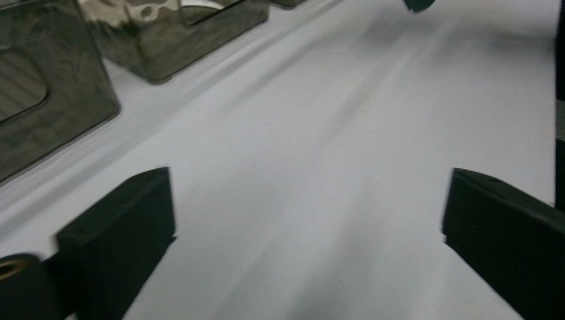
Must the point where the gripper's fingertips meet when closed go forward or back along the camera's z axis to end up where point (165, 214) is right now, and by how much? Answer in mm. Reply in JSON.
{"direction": "back", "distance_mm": 33}

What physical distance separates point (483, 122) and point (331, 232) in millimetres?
160

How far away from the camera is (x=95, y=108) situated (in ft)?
0.580

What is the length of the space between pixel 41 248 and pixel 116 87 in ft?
0.404

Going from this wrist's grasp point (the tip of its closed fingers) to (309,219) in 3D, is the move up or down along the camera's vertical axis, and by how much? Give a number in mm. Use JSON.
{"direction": "down", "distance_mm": 24}

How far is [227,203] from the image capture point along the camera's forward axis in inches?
6.22

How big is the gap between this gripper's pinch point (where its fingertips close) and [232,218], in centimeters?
5.8

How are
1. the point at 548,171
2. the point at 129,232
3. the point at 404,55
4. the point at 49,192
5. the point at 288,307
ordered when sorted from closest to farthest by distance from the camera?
the point at 129,232
the point at 288,307
the point at 49,192
the point at 548,171
the point at 404,55

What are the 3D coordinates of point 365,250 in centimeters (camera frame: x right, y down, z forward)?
(4.3, 4.6, 14.8)

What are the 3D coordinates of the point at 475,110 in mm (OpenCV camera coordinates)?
(153, -40, 229)

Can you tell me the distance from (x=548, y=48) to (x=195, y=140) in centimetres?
37.3

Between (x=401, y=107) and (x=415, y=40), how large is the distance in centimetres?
11.6

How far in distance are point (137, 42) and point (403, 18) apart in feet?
0.926

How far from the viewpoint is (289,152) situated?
18.5 centimetres

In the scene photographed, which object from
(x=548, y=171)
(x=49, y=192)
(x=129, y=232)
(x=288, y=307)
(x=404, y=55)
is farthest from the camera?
(x=404, y=55)

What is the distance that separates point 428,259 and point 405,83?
0.154m

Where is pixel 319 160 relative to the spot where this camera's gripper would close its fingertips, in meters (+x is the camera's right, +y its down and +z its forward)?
(0.013, -0.007, 0.069)

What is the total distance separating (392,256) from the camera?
0.146 metres

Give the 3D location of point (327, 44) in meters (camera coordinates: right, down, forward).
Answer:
(0.042, -0.110, 0.275)

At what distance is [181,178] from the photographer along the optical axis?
16.6cm

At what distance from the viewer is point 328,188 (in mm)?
170

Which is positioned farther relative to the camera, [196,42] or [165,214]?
[196,42]

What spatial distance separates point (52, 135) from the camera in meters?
0.163

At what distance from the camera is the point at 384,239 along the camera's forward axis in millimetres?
152

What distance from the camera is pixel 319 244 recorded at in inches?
5.80

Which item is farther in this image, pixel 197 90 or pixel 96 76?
pixel 197 90

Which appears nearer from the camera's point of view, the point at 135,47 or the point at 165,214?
the point at 165,214
